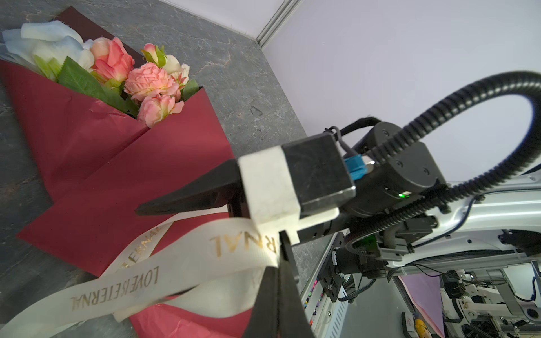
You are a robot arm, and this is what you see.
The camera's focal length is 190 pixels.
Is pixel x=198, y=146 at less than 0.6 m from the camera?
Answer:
Yep
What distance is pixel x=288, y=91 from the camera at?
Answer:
0.814 m
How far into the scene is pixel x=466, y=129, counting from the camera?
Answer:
0.566 m
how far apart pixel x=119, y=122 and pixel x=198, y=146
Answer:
0.099 m
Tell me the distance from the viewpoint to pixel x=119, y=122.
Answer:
0.232 m
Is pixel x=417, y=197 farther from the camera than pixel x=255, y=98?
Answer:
Nope
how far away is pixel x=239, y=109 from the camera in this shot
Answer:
0.499 m
